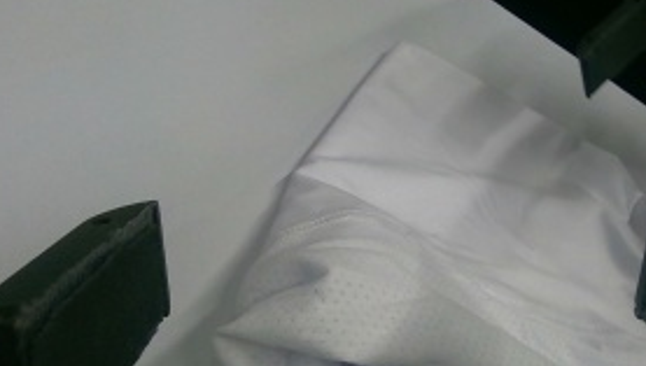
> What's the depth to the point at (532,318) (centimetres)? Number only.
18.5
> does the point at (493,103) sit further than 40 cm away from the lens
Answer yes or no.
No.
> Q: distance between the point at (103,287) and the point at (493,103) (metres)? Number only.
0.256
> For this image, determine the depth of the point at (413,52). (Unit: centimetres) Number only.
29.1
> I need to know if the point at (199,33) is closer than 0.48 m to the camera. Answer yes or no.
Yes.
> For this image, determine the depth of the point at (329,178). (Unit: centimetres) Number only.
18.9
